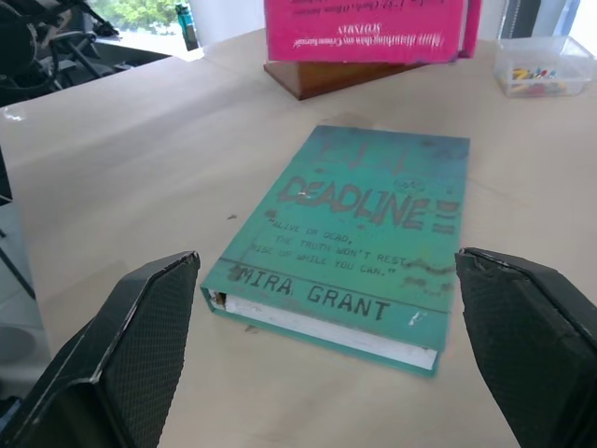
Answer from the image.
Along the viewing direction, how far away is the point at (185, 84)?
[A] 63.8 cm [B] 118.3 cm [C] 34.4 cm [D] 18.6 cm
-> A
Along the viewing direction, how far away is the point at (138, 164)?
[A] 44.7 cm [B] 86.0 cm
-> A
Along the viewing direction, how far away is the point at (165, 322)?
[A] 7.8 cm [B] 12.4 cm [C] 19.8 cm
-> A
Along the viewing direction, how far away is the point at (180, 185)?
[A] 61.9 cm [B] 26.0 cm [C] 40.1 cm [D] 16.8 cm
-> C
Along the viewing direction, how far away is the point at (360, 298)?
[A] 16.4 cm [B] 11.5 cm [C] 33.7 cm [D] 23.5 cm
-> D
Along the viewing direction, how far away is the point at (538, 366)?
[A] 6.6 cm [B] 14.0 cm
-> A
